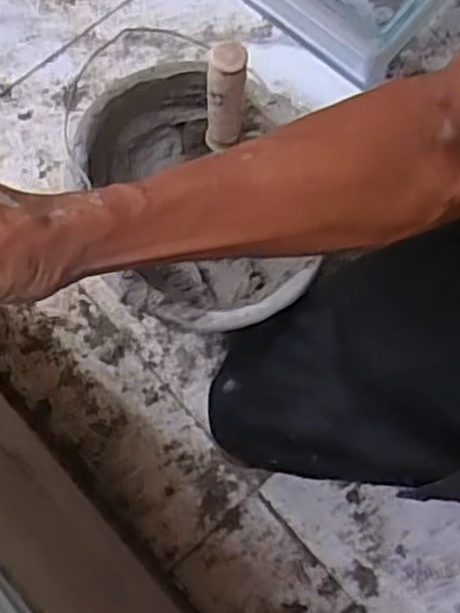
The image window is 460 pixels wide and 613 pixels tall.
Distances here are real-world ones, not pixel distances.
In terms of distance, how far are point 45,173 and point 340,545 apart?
1.615 ft

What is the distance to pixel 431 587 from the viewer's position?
2.442 ft

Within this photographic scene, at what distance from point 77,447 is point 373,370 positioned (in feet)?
1.07

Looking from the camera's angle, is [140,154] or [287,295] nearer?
[287,295]

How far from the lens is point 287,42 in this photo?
2.813 ft

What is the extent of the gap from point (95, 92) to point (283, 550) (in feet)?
1.75

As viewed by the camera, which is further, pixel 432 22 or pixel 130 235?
pixel 432 22

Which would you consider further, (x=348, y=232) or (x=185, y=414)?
(x=185, y=414)

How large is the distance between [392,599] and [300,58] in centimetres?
59.0

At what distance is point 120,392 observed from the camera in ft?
2.49

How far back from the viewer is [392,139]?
0.40 m

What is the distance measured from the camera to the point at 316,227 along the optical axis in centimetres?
41.5

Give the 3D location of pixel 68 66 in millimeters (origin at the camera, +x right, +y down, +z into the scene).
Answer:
(-185, -275, 827)

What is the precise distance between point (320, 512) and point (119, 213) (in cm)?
47.7

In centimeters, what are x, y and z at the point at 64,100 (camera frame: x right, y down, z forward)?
(-18.8, -23.4, 82.2)

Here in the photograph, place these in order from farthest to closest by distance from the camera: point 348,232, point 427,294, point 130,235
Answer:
point 427,294 > point 348,232 > point 130,235

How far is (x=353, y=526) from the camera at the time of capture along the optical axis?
2.460ft

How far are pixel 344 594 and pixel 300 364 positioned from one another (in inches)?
10.30

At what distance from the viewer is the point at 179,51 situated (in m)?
0.84

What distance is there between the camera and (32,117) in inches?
32.02

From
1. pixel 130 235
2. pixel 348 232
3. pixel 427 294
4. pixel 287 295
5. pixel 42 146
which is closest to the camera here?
pixel 130 235

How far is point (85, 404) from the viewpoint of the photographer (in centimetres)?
75.5

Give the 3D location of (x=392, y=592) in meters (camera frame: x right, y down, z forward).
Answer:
(0.154, 0.272, 0.740)
